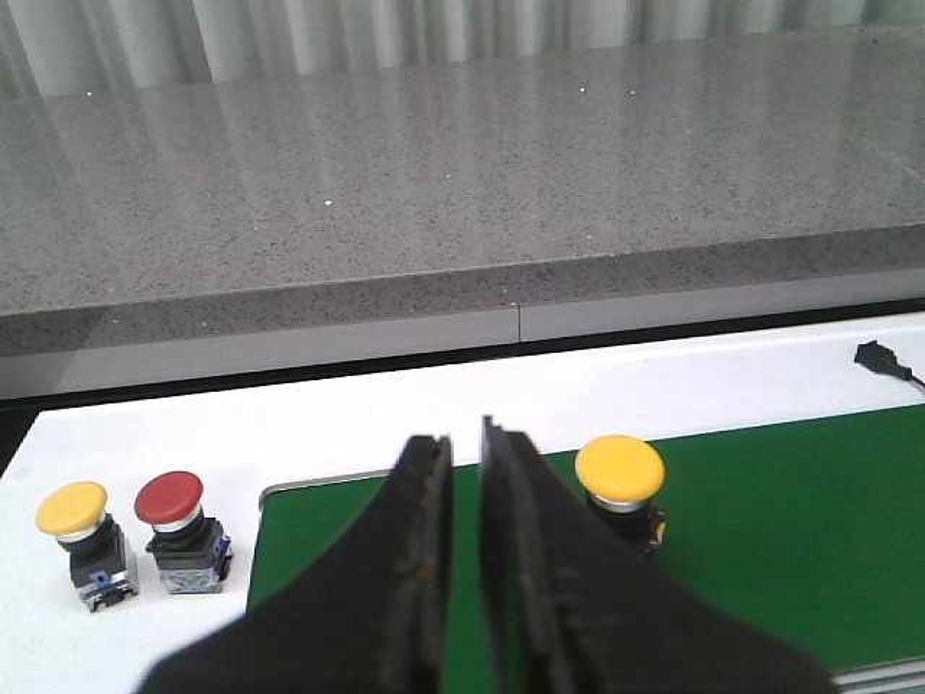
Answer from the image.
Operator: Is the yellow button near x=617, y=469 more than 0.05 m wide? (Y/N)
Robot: N
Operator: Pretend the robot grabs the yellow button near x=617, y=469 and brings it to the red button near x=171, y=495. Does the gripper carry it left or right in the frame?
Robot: left
